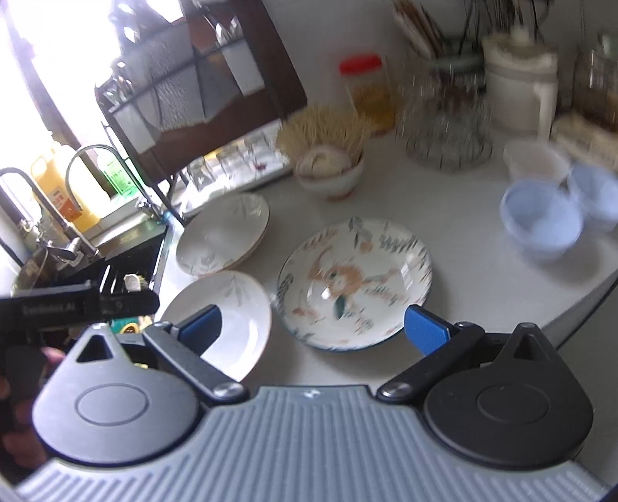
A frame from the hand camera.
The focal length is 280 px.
Question: i need the depth for the surface at x=252, y=130
(in centimetres)
Answer: 53.8

Question: please estimate depth for the patterned plate at x=353, y=282
(in centimetres)
Answer: 34.9

Question: is the camera less than 90 cm away from the surface at x=164, y=293
Answer: yes

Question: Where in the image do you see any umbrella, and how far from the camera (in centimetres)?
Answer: umbrella not visible

